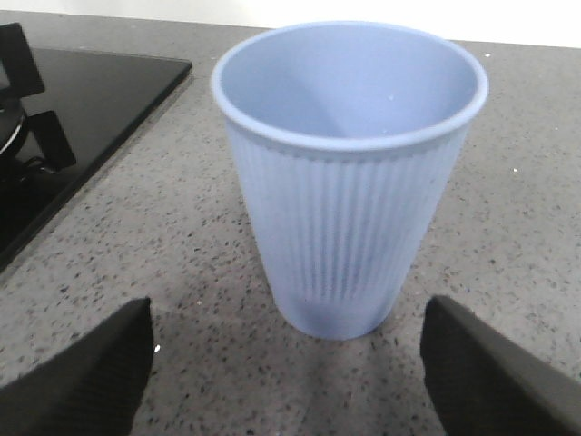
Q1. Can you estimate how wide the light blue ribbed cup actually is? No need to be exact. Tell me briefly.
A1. Looks like 7 cm.

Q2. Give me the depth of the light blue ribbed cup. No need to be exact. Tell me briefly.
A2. Its depth is about 19 cm.

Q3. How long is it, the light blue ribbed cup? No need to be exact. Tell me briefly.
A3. 10 cm end to end.

